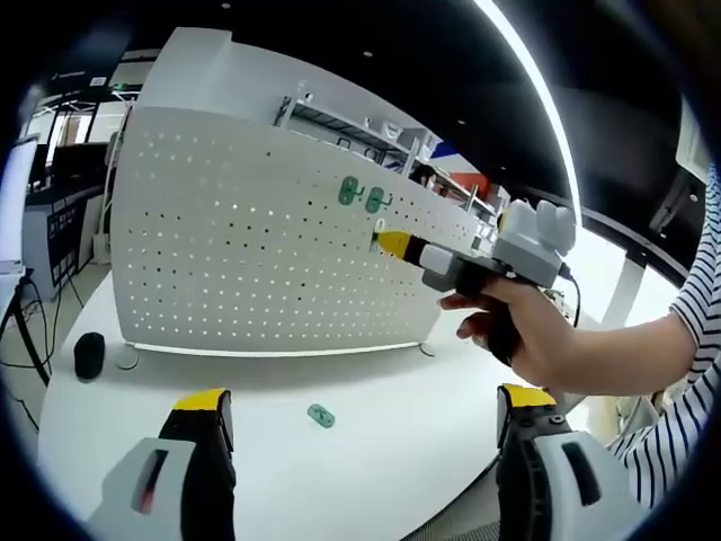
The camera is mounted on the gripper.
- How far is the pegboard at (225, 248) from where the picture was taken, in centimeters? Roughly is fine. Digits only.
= 29
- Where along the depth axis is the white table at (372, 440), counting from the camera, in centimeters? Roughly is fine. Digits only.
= 31
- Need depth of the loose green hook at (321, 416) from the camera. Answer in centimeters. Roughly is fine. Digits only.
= 32
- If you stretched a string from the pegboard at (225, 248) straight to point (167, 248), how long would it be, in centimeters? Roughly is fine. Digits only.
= 9
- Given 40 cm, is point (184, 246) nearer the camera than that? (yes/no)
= yes
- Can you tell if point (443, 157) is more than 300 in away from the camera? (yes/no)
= no
